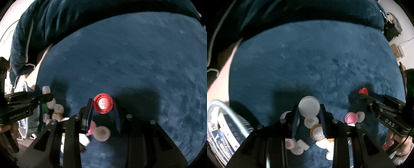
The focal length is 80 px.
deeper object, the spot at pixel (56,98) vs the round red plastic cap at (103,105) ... spot at pixel (56,98)
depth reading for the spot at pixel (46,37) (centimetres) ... 25.6
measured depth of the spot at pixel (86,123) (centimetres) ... 7.3
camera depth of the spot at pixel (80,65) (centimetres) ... 20.8
